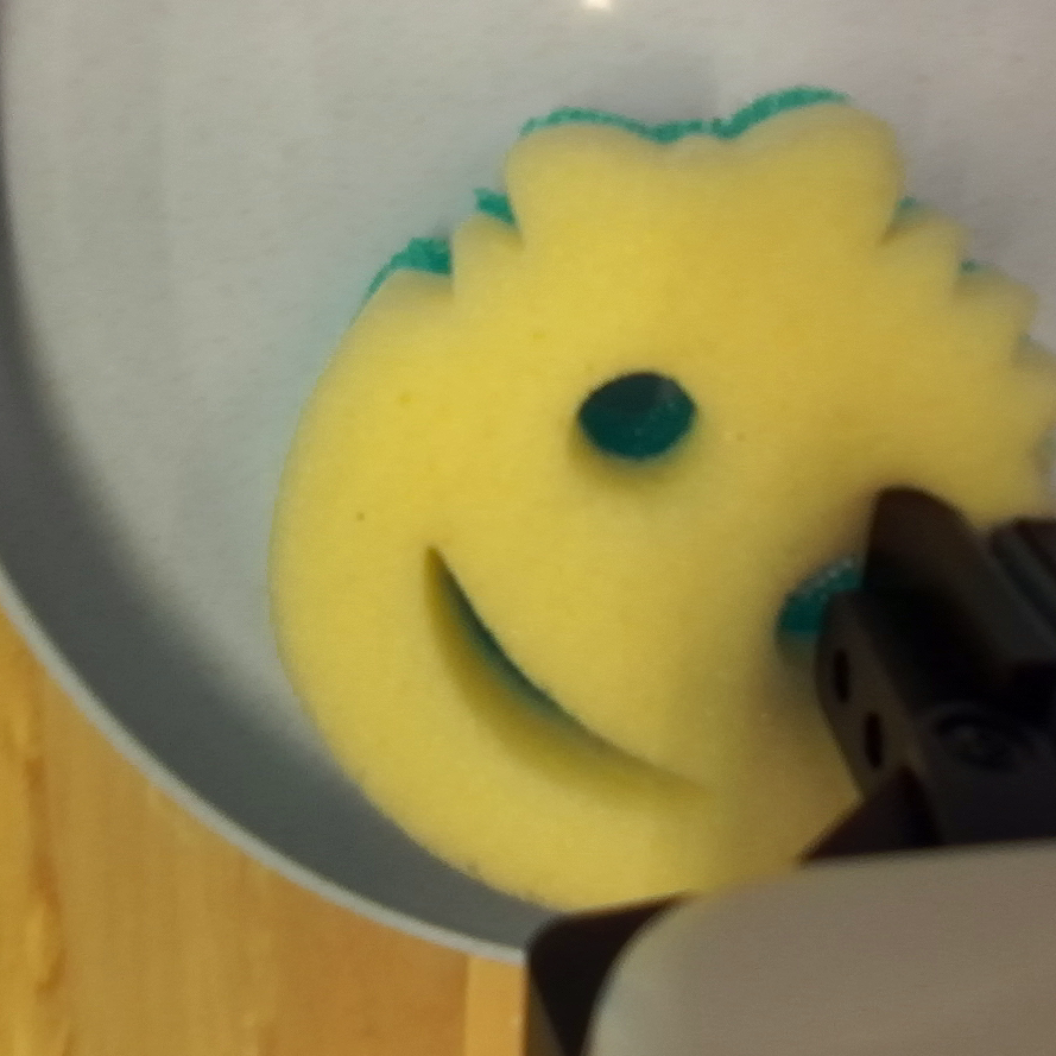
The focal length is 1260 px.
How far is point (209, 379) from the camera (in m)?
0.180
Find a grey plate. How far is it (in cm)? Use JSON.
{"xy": [146, 328], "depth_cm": 17.6}
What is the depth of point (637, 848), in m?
0.167
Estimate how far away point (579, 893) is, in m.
0.169
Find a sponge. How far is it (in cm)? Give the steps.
Pixel: (668, 613)
Endpoints: (416, 840), (890, 133)
Span in the image = sqrt((890 - 416)**2 + (840 - 133)**2) = 851 px
True span ~ 10.2 cm
Depth = focal length * true span / span in the image = 1260 * 10.2 / 851 = 15.1 cm
